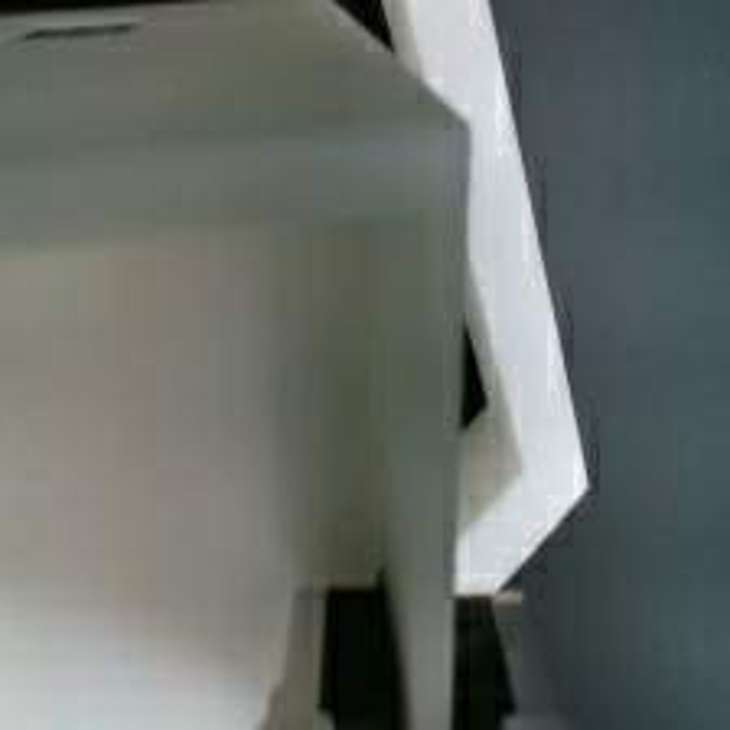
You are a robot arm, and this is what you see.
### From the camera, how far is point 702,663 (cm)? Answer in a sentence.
In this image, the depth of point 702,663 is roughly 26.5 cm.

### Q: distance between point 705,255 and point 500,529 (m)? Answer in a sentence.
The straight-line distance between point 705,255 and point 500,529 is 0.109 m.

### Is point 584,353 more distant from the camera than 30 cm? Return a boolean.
False

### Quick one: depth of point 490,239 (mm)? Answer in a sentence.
Along the camera's viewing axis, point 490,239 is 160 mm out.

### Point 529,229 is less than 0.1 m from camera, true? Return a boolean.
False

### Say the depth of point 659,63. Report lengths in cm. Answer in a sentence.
Relative to the camera, point 659,63 sits at a depth of 18.5 cm.

